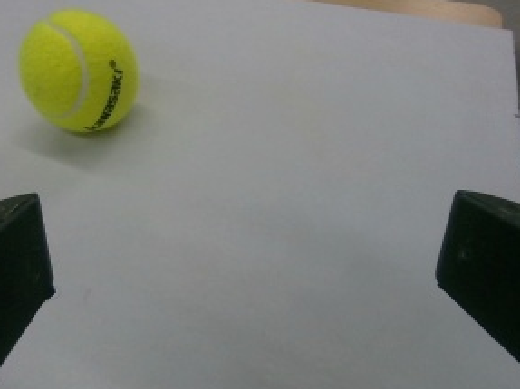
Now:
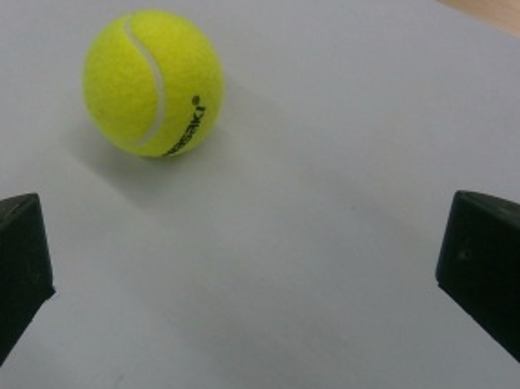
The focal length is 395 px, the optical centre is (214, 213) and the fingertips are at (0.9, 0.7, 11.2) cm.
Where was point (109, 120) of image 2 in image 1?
[44, 93]
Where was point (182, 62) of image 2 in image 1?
[95, 34]
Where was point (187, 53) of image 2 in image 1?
[98, 29]
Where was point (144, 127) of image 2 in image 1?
[74, 91]
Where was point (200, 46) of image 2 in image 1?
[108, 25]
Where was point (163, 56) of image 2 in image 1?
[79, 32]
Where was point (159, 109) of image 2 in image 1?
[83, 73]
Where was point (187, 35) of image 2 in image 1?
[96, 18]
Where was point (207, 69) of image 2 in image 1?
[117, 41]
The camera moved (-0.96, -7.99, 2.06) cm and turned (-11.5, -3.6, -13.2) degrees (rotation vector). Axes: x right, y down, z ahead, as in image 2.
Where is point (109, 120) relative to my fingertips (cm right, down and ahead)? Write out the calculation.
Match in image 1: (44, 93)
Lens distortion: small
With the camera's turn undone = (44, 93) rotated by (11.5, 3.6, 13.2) degrees = (101, -33)
Disparity in y = -33 - 120 = -153 px
Pixels from centre = -33 - 213 = -246 px
Depth = (focal length · move down - pixels from centre · move ahead) / disparity = (395 · (-7.99) - (-246) · 2.06) / (-153) = (-3156.05 - (-506.76)) / (-153) = -2649.29 / (-153) = 17.3 cm
Right of the camera = (x - centre x) · depth / focal length = (109 - 214) · 17.3 / 395 = -4.6 cm
Down from the camera = (y - centre y) · depth / focal length = (120 - 213) · 17.3 / 395 = -4.1 cm
Offset = (right, down, depth) - fingertips = (-4.6, -4.1, 17.3) - (0.9, 0.7, 11.2) = (-5.5, -4.8, 6.1) cm
Would the fingertips close on that exact spot? no
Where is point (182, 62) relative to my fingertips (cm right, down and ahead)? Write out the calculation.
Match in image 1: (95, 34)
Lens distortion: small
With the camera's turn undone = (95, 34) rotated by (11.5, 3.6, 13.2) degrees = (166, -92)
Disparity in y = -92 - 62 = -154 px
Pixels from centre = -92 - 213 = -305 px
Depth = (focal length · move down - pixels from centre · move ahead) / disparity = (395 · (-7.99) - (-305) · 2.06) / (-154) = (-3156.05 - (-628.3)) / (-154) = -2527.75 / (-154) = 16.4 cm
Right of the camera = (x - centre x) · depth / focal length = (182 - 214) · 16.4 / 395 = -1.3 cm
Down from the camera = (y - centre y) · depth / focal length = (62 - 213) · 16.4 / 395 = -6.3 cm
Offset = (right, down, depth) - fingertips = (-1.3, -6.3, 16.4) - (0.9, 0.7, 11.2) = (-2.2, -7.0, 5.2) cm
Would the fingertips close on that exact spot? no
